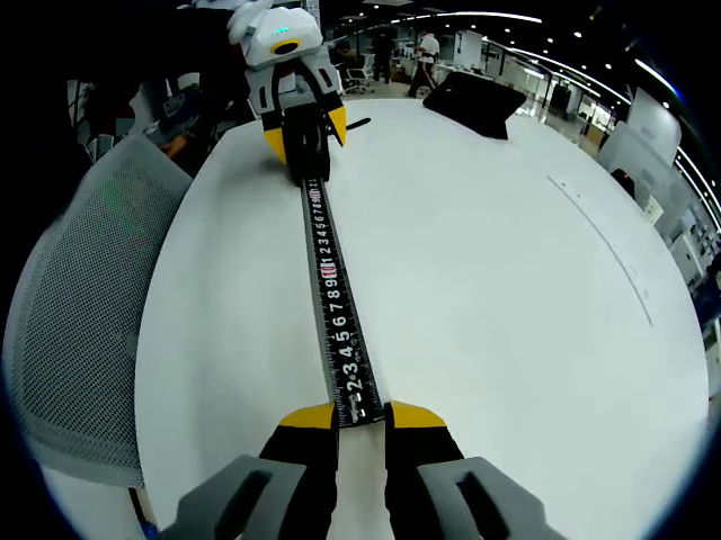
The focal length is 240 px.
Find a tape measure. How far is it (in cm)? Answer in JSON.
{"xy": [349, 370], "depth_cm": 12.7}
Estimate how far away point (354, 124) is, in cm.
35.2
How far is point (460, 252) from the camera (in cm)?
18.5
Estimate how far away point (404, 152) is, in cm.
27.4
